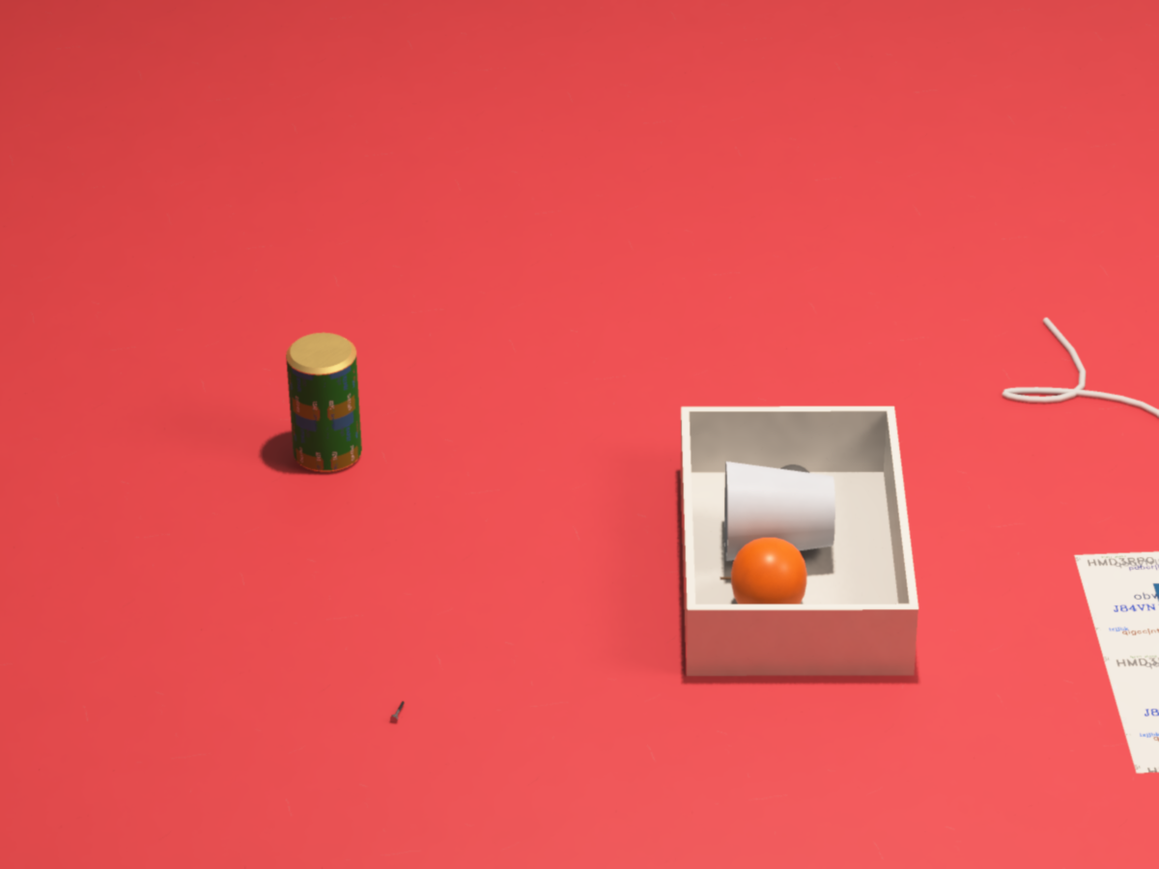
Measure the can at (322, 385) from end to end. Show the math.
True span ≈ 13.4 cm
Edges: (319, 333), (328, 472)
Span in the image = √((328 − 319)² + (472 − 333)²) = 139 px
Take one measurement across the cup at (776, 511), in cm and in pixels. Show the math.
True span ≈ 10.1 cm
Edges: (724, 511), (834, 511)
Span in the image = 834 − 724 = 110 px
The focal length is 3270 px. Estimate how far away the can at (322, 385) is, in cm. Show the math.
Depth = focal length × true span / span in the image = 3270 × 13.4 / 139 = 315.2 cm
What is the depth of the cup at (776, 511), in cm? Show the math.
Depth = focal length × true span / span in the image = 3270 × 10.1 / 110 = 300.2 cm
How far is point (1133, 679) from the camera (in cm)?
286.8
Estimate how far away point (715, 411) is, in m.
3.07
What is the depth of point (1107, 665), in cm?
288.3
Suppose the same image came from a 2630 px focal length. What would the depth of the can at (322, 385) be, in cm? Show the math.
Depth = focal length × true span / span in the image = 2630 × 13.4 / 139 = 253.5 cm
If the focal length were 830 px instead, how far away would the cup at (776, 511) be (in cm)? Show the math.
Depth = focal length × true span / span in the image = 830 × 10.1 / 110 = 76.2 cm
